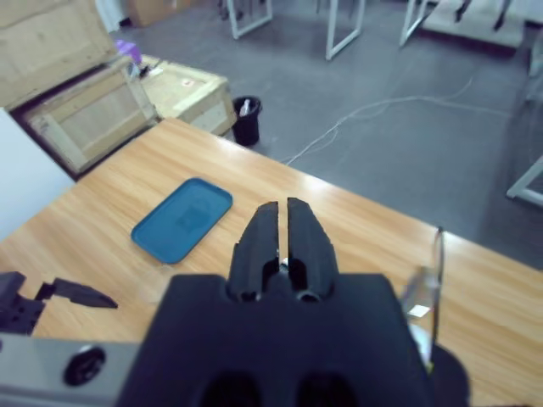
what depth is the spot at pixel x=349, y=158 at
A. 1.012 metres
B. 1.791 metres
B
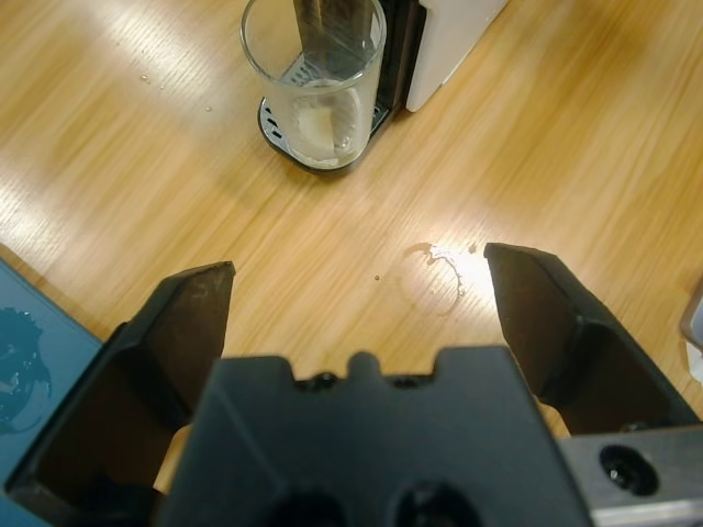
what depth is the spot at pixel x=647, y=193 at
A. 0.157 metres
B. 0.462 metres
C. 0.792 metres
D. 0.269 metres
D
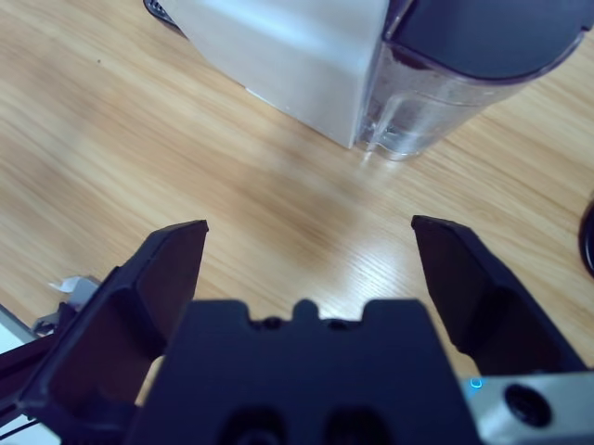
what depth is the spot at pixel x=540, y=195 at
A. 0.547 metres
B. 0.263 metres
B
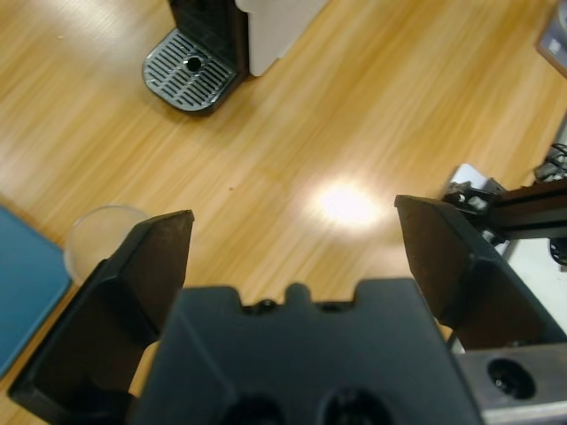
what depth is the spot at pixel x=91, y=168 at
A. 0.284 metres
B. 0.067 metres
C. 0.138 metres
A
